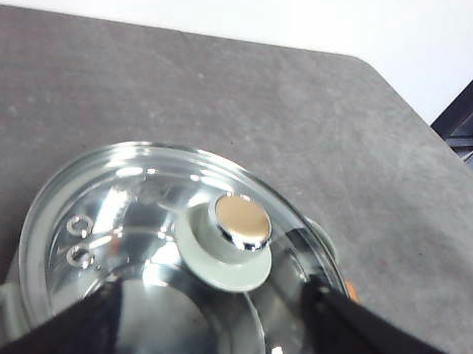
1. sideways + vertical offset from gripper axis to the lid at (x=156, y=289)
Left: 2.0 in, then down: 5.5 in.
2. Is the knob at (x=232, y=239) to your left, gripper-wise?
No.
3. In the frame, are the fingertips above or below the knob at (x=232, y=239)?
Below.
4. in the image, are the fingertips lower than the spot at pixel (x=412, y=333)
No.
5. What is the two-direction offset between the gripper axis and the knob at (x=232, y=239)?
Right: 0.4 in, then down: 1.8 in.
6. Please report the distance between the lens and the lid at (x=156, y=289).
About 15.5 in.
